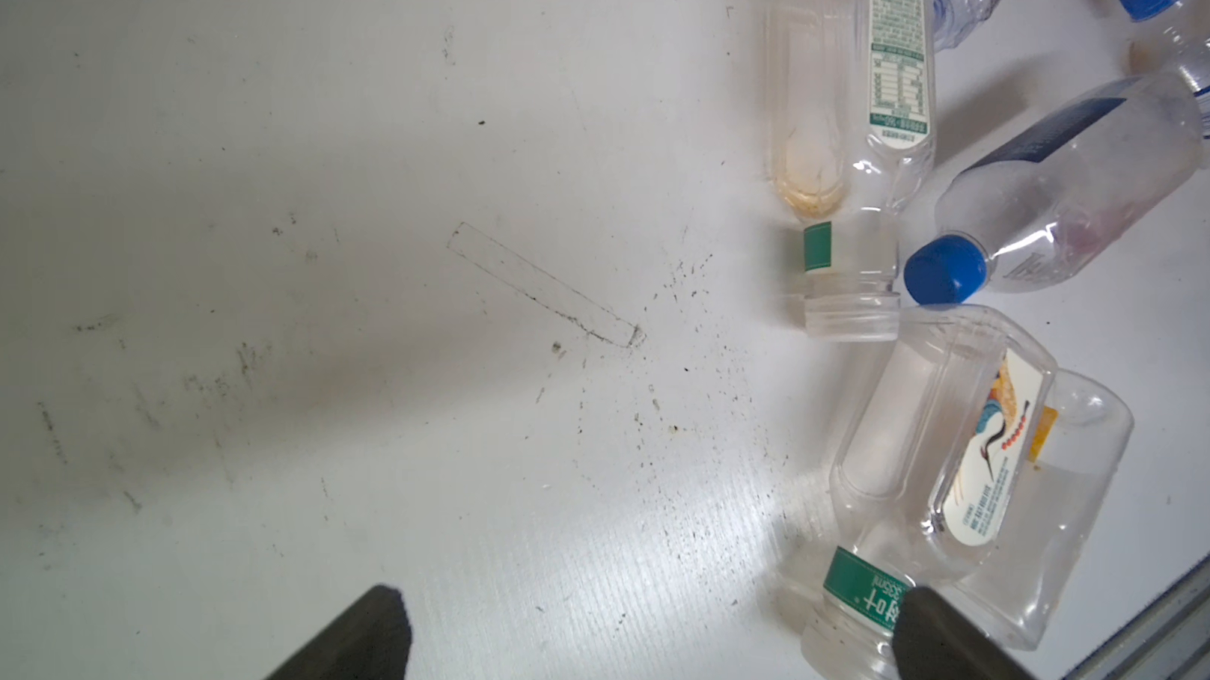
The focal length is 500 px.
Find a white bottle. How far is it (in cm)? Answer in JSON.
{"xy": [1041, 205], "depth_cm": 22.7}
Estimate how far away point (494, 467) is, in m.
0.200
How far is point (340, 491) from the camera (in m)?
0.183
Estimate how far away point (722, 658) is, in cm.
22.6
